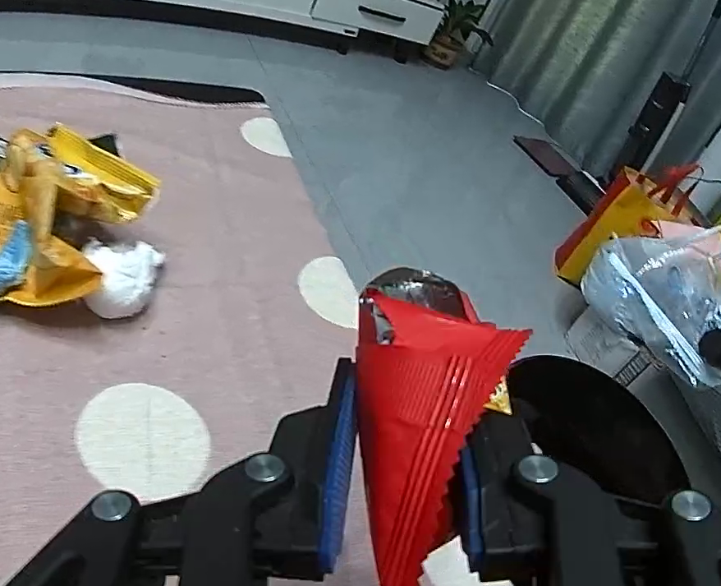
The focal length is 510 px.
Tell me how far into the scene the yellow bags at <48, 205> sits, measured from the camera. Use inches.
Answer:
8.8 in
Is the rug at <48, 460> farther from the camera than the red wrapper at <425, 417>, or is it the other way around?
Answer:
the rug
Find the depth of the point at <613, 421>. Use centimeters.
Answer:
41.5 cm
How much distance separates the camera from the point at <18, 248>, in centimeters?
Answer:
23.8 cm
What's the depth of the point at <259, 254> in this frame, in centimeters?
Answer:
36.9 cm
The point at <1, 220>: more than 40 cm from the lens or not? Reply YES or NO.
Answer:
NO
